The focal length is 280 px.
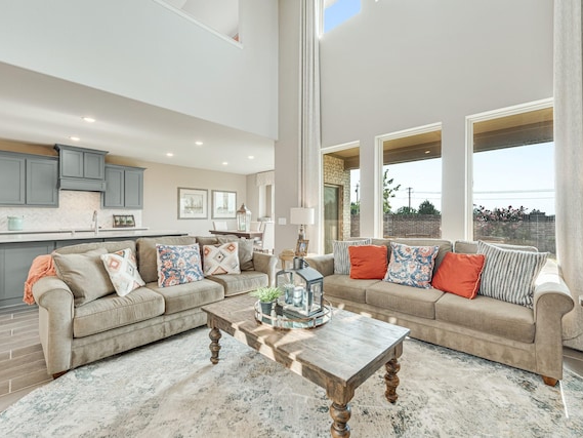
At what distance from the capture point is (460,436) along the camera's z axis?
4.86ft

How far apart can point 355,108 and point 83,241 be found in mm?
4460

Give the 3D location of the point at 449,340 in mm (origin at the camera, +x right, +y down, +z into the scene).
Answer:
(1324, 1015, 2339)

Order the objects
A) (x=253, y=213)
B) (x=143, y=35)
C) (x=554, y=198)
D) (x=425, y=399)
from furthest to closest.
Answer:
(x=253, y=213) > (x=143, y=35) > (x=554, y=198) > (x=425, y=399)

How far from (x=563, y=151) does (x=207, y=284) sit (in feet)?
11.8

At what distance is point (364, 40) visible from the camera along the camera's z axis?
3999 millimetres

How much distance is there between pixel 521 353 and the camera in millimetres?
2001

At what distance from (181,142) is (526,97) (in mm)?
4941

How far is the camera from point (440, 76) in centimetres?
332

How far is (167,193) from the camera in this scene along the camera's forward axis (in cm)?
731

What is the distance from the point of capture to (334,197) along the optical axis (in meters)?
4.57

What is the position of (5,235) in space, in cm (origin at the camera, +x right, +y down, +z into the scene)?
(-424, 24, 417)

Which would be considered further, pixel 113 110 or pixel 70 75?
pixel 113 110

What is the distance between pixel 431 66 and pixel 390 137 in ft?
3.07

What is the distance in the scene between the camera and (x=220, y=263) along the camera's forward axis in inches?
131

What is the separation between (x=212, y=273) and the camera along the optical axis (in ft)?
10.7

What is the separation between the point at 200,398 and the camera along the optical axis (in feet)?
5.84

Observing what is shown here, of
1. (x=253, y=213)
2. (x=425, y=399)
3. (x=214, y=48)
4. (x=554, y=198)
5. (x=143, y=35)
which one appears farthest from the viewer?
(x=253, y=213)

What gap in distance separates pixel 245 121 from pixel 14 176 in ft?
13.9

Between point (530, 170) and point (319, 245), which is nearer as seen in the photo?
point (530, 170)

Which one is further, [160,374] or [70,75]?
[70,75]

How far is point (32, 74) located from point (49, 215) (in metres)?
3.98

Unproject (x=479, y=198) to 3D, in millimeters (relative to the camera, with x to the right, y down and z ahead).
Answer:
(2136, -233, 3174)
